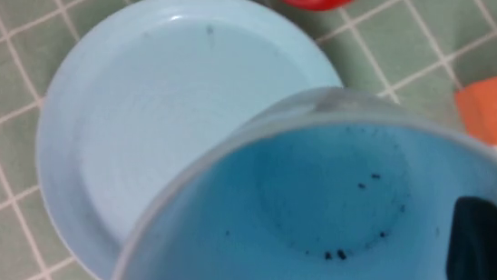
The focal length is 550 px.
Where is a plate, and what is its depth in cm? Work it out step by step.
Location: (147, 107)
Edges: (44, 204), (271, 11)
Apparent size = √((271 - 44)² + (204 - 11)²) = 298 px
Physical size ≈ 17.9 cm
Depth = focal length · physical size / apparent size = 550 · 17.9 / 298 = 33.0 cm
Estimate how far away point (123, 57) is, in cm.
35.2
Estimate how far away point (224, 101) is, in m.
0.347
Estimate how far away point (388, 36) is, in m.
0.376
